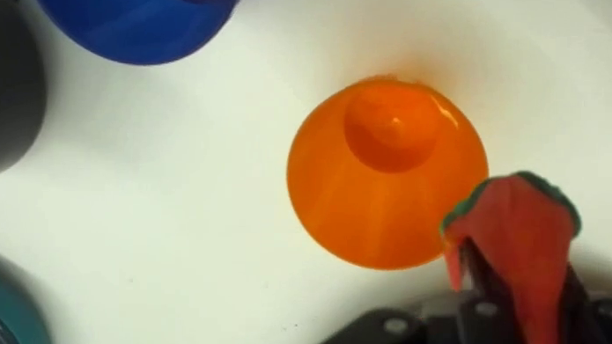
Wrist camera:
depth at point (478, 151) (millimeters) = 248
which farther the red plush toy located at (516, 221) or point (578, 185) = point (578, 185)
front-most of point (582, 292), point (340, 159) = point (582, 292)
